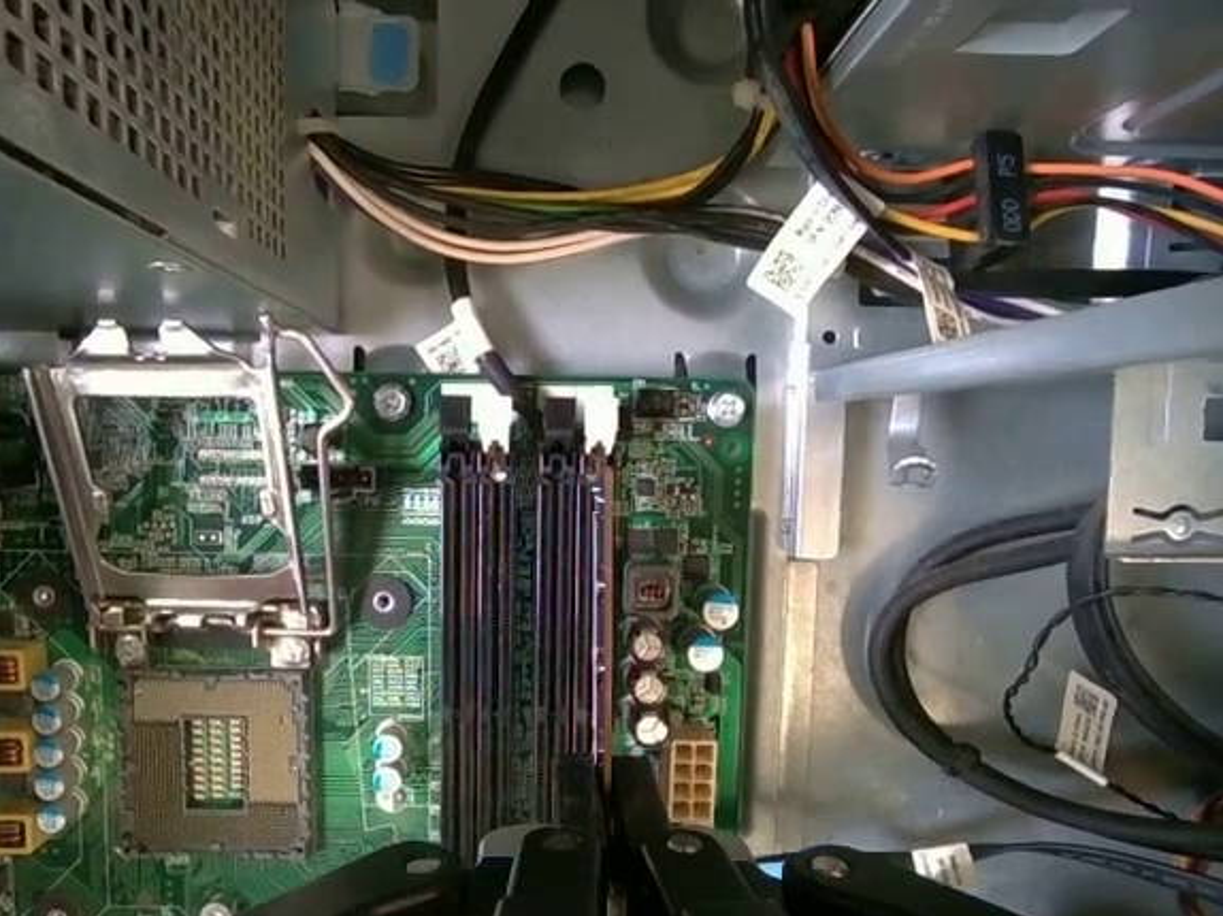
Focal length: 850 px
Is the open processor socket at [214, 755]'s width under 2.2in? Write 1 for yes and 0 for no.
1
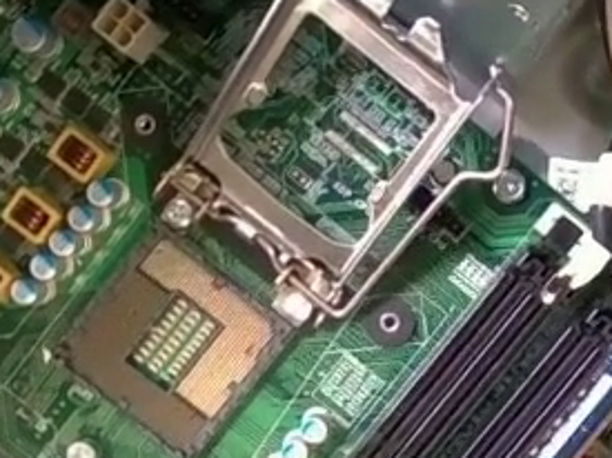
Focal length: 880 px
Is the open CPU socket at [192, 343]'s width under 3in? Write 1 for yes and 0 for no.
1
